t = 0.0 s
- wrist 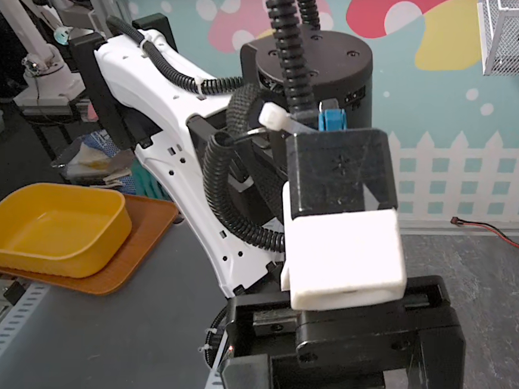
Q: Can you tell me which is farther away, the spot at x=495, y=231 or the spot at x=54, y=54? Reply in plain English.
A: I'd go with the spot at x=54, y=54.
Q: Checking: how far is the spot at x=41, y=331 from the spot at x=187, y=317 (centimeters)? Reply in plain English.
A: Approximately 23.1 cm.
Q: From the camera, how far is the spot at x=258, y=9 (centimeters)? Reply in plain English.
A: The depth is 63.3 cm.
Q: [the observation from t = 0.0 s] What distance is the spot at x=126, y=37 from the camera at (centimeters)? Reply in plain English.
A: Maybe 42.0 cm.
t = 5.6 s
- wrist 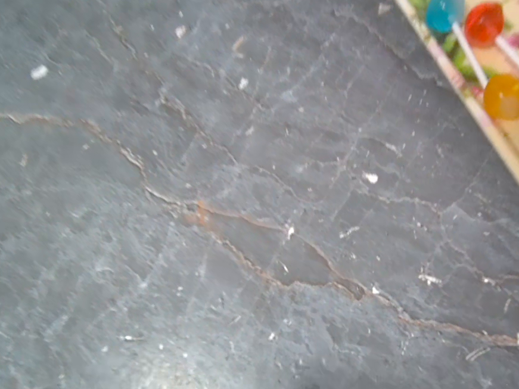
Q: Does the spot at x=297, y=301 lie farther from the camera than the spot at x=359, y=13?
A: No
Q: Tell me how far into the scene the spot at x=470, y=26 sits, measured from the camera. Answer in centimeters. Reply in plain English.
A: Somewhere near 13.5 cm.
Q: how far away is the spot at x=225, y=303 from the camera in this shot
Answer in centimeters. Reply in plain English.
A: It's about 14.5 cm away.
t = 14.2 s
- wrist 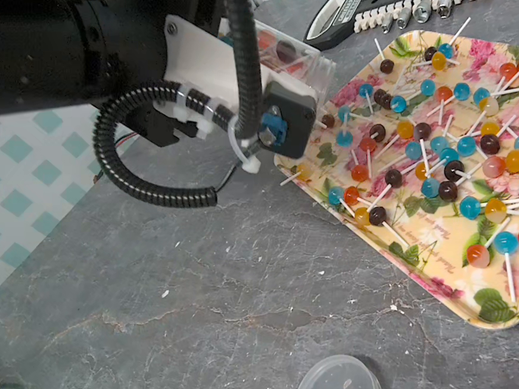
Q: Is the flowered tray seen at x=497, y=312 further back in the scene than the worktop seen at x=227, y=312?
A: No
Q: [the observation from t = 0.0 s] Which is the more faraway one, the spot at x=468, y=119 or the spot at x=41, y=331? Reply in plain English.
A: My answer is the spot at x=41, y=331.
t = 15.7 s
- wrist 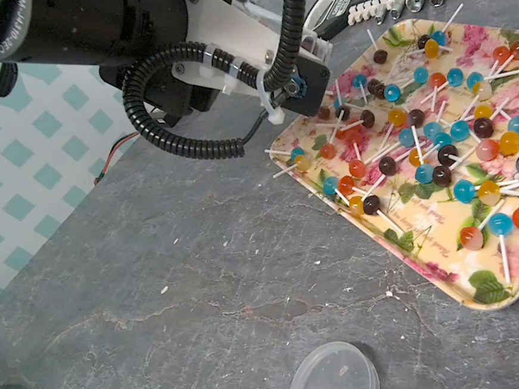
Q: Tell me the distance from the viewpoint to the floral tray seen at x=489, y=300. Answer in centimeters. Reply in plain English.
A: It's about 20.4 cm away.
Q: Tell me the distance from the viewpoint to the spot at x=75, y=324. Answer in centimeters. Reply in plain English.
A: 47.6 cm.
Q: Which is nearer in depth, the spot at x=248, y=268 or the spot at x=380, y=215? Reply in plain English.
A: The spot at x=380, y=215 is the nearer one.
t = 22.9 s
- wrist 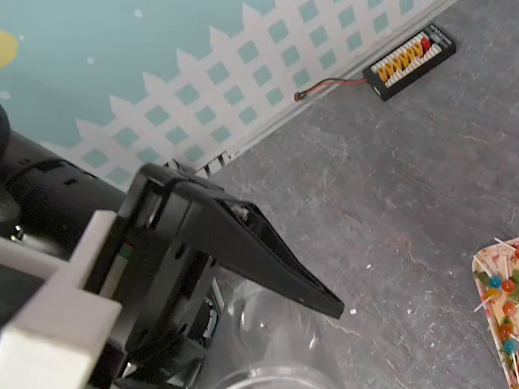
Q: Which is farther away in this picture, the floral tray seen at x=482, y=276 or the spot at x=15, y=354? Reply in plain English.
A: I think the floral tray seen at x=482, y=276.
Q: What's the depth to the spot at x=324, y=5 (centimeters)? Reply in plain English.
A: Its depth is about 69.9 cm.
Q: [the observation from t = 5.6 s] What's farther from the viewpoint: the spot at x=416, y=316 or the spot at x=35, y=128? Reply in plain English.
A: The spot at x=35, y=128 is the farther one.
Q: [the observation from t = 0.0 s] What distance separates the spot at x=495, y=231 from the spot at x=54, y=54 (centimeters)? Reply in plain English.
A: 123.4 cm or so.
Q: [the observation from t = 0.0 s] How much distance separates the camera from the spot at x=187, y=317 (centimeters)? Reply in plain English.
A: I'd say 67.5 cm.
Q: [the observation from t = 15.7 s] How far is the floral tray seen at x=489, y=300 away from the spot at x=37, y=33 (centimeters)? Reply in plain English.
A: approx 24.7 cm
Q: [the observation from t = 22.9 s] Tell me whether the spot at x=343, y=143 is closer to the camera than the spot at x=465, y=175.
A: No
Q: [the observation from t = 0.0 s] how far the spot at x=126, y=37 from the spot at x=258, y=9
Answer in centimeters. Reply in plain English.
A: Estimated: 27.4 cm.
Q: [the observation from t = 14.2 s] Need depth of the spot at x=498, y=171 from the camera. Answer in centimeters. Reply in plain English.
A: I'd estimate 25.6 cm.
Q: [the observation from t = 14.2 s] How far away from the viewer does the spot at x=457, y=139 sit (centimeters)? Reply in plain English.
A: Around 30.2 cm.
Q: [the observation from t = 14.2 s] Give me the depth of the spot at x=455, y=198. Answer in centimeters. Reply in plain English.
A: I'd say 26.9 cm.
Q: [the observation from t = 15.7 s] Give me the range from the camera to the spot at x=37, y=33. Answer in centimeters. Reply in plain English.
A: Its depth is about 19.5 cm.
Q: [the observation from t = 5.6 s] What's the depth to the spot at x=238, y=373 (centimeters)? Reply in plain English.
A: The depth is 13.3 cm.
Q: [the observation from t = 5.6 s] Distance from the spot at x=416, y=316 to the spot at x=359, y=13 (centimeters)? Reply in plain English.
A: 12.4 cm or so.
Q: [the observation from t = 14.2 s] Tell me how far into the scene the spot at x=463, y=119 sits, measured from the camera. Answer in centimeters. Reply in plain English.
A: 31.6 cm, roughly.
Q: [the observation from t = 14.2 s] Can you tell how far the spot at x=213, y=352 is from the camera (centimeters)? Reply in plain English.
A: 32.8 cm, roughly.
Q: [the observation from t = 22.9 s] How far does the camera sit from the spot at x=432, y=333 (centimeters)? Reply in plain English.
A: It's about 43.0 cm away.
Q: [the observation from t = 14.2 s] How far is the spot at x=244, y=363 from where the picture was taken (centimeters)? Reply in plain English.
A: Estimated at 30.1 cm.
